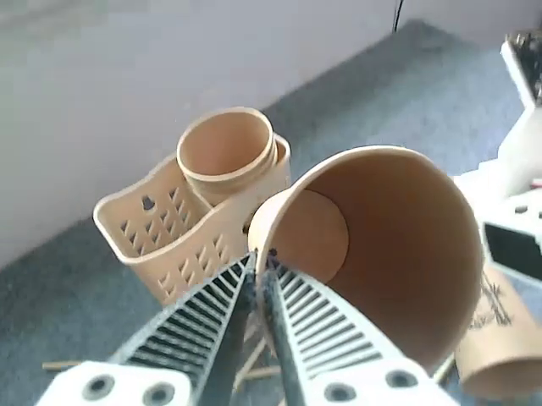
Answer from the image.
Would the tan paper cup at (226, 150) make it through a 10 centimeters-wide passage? yes
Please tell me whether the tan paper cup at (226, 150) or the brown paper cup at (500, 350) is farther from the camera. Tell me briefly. That's the tan paper cup.
